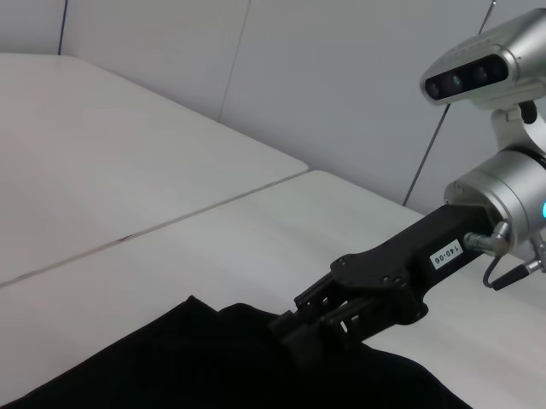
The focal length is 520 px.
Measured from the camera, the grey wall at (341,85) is 34.7 inches away.
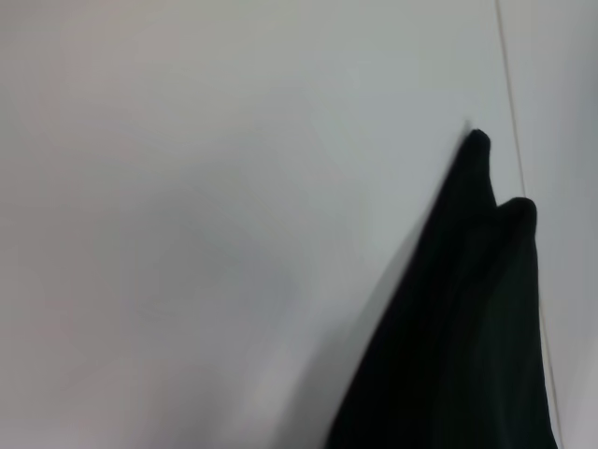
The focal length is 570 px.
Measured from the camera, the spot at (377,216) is 8.7 inches away.
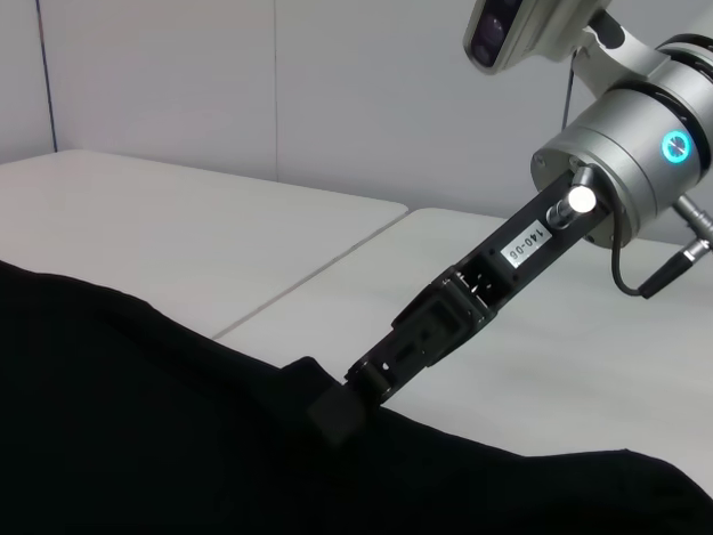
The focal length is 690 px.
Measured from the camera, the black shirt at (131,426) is 16.7 inches away.
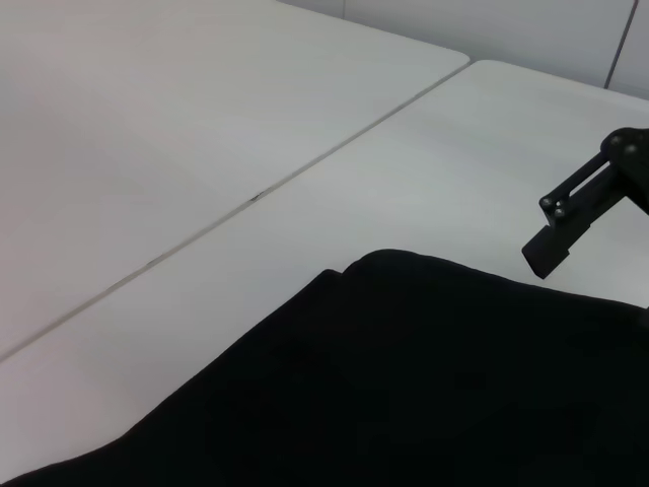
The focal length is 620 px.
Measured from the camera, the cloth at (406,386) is 13.4 inches away.
